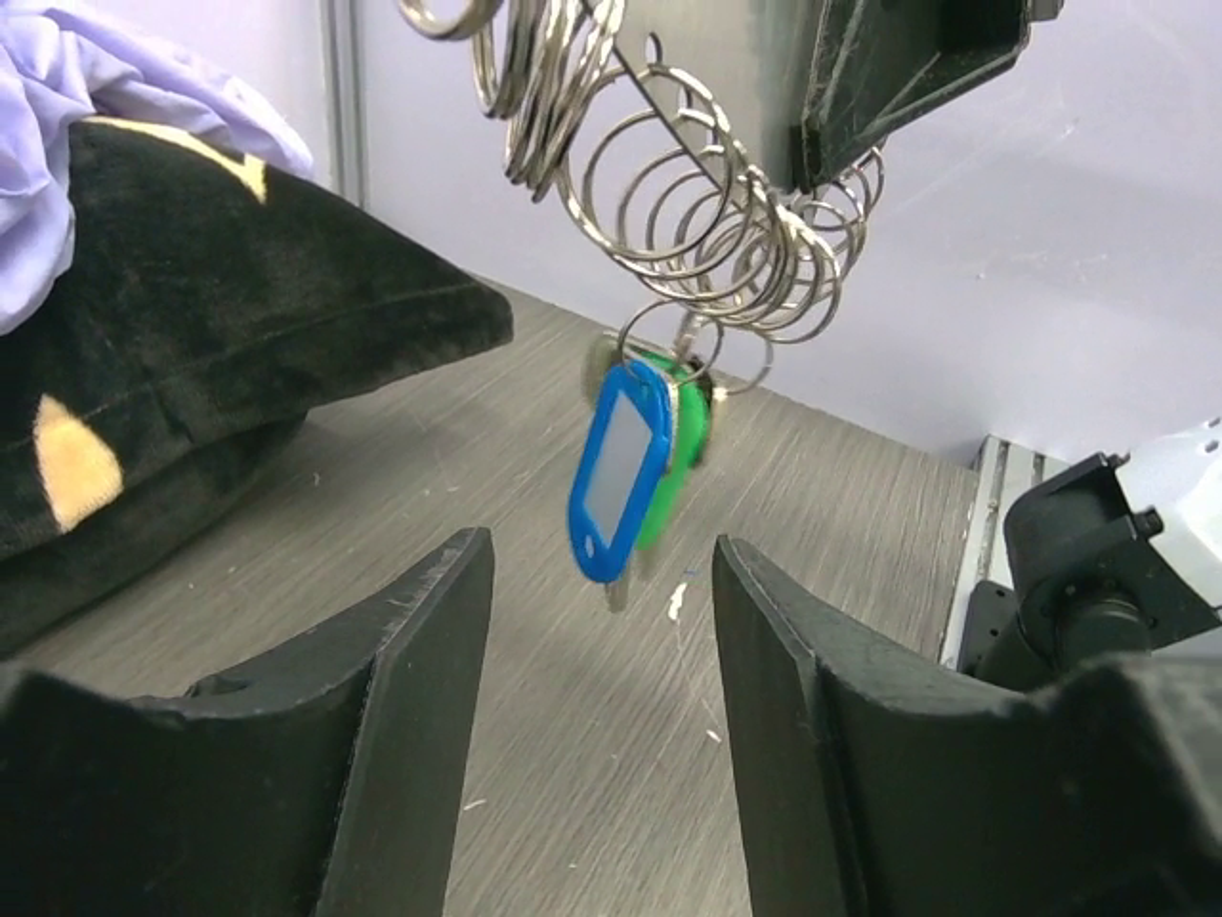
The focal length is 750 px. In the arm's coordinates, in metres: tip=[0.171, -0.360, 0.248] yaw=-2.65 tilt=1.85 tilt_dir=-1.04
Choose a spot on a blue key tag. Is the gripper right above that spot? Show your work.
Blue key tag: at (625, 457)
Spot straight below the gripper: (600, 546)
Error right in the picture ≈ 0.003 m
Error up in the picture ≈ 0.008 m
Picture right, in the arm's axes = (cos(yaw), sin(yaw)) = (cos(-2.65), sin(-2.65)) = (-0.882, -0.472)
Picture up, in the arm's axes = (-sin(yaw), cos(yaw)) = (0.472, -0.882)
Move = error right × picture right + error up × picture up = 0.003 × (-0.882, -0.472) + 0.008 × (0.472, -0.882) = (0.001, -0.008) m
New position = tip + move = (0.171, -0.360) + (0.001, -0.008) = (0.172, -0.368) m
Length of the move = √(0.001² + (-0.008)²) = 0.008 m
Lined up (within 0.02 m)? 0.008 < 0.02, so yes
